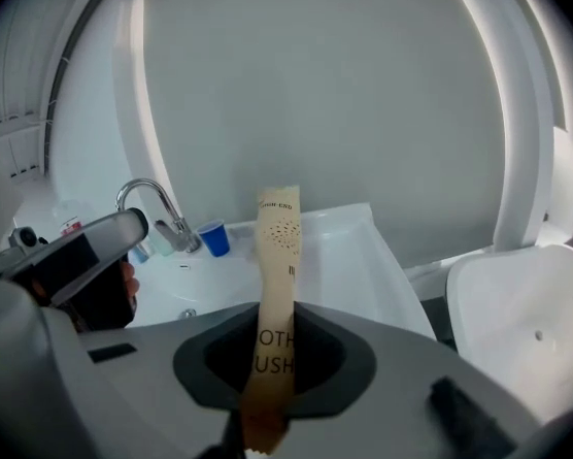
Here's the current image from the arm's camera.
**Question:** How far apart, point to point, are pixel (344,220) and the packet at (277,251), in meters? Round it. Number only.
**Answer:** 0.28

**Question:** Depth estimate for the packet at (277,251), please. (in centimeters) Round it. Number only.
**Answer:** 11

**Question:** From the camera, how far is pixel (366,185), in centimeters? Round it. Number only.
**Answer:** 50

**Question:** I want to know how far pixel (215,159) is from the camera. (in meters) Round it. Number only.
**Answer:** 0.54

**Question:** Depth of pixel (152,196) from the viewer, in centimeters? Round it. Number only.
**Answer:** 54

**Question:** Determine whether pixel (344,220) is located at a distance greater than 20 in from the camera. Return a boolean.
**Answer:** False

